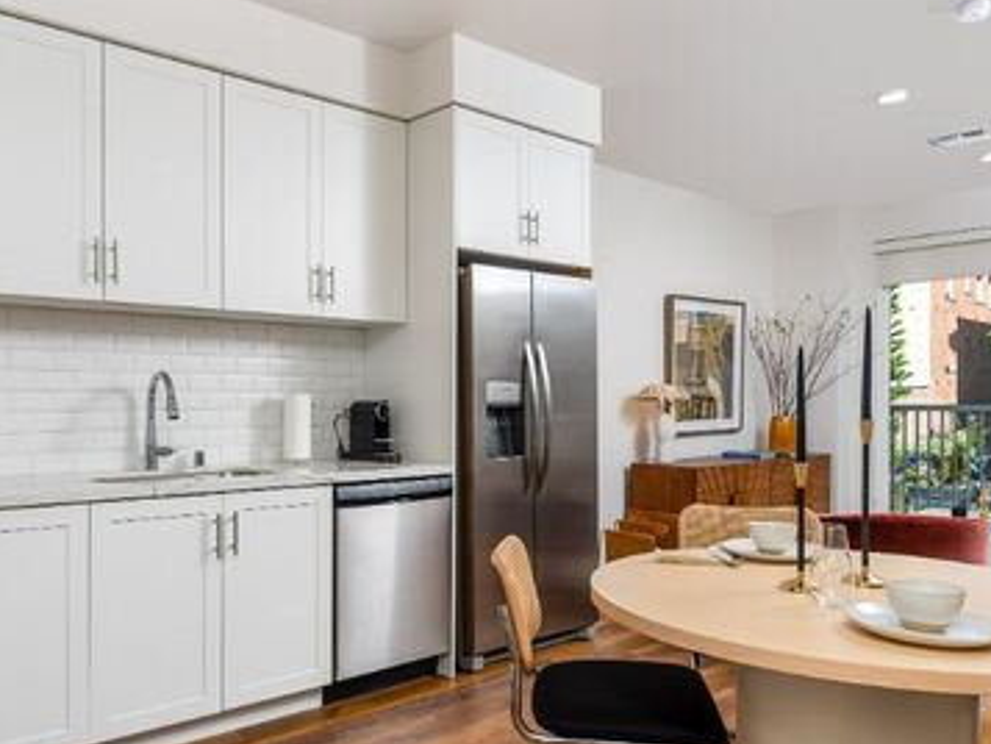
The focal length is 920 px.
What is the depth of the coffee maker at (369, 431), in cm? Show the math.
Endpoints: (369, 399), (369, 462)
Physical span ~ 26.8 cm
Span in the image = 462 - 399 = 63 px
Depth = focal length * physical span / span in the image = 920 * 26.8 / 63 = 391.4 cm
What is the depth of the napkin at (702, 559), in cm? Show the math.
Endpoints: (655, 557), (736, 560)
Physical span ~ 21.7 cm
Span in the image = sqrt((736 - 655)**2 + (560 - 557)**2) = 81 px
Depth = focal length * physical span / span in the image = 920 * 21.7 / 81 = 246.5 cm
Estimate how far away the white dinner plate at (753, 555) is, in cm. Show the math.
Endpoints: (717, 545), (822, 555)
Physical span ~ 27.6 cm
Span in the image = sqrt((822 - 717)**2 + (555 - 545)**2) = 105 px
Depth = focal length * physical span / span in the image = 920 * 27.6 / 105 = 241.8 cm
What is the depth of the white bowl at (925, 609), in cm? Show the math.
Endpoints: (885, 592), (965, 601)
Physical span ~ 14.5 cm
Span in the image = sqrt((965 - 885)**2 + (601 - 592)**2) = 81 px
Depth = focal length * physical span / span in the image = 920 * 14.5 / 81 = 164.7 cm
